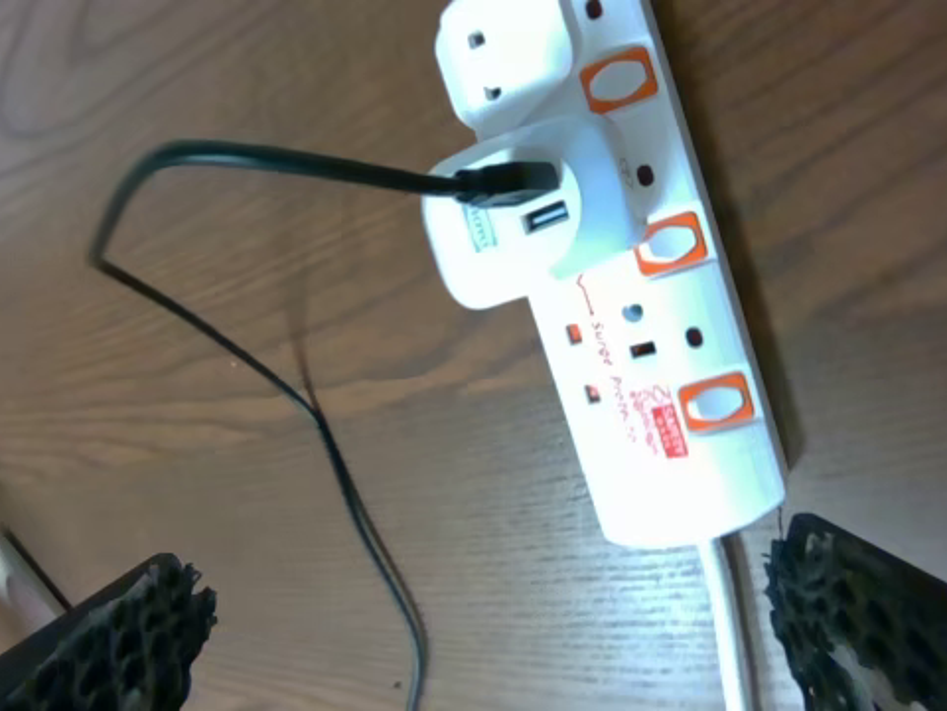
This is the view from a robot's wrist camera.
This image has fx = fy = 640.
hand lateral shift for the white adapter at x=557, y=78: 0.030 m right
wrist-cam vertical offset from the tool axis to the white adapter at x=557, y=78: 0.066 m up
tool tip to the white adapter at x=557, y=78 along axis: 0.154 m
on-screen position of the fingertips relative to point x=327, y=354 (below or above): below
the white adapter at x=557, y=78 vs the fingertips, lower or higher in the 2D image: higher
